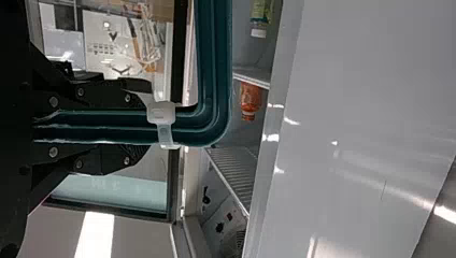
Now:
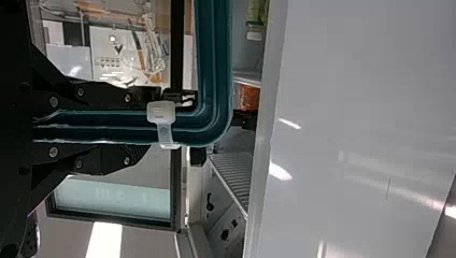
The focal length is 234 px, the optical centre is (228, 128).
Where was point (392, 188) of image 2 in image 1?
[387, 188]
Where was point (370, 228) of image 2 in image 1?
[364, 226]
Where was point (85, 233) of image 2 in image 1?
[76, 225]
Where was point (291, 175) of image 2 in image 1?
[295, 175]
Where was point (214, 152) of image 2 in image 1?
[212, 146]
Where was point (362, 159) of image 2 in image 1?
[362, 161]
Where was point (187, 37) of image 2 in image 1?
[188, 27]
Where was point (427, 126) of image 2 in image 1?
[424, 130]
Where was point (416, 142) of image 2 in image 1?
[413, 146]
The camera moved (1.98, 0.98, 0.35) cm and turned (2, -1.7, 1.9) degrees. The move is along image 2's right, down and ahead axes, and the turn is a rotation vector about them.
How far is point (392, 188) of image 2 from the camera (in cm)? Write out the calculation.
Match in image 1: (387, 188)
Lens distortion: small
Without the rotation = (387, 188) rotated by (-2, 1.7, -1.9) degrees = (401, 193)
Disparity in x = 401 − 392 = 9 px, too small to triangulate
Depth by eye ≈ 40.6 cm
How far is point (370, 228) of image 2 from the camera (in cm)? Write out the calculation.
Match in image 1: (364, 226)
Lens distortion: small
Without the rotation = (364, 226) rotated by (-2, 1.7, -1.9) degrees = (379, 233)
Disparity in x = 379 − 370 = 9 px, too small to triangulate
Depth by eye ≈ 41.7 cm
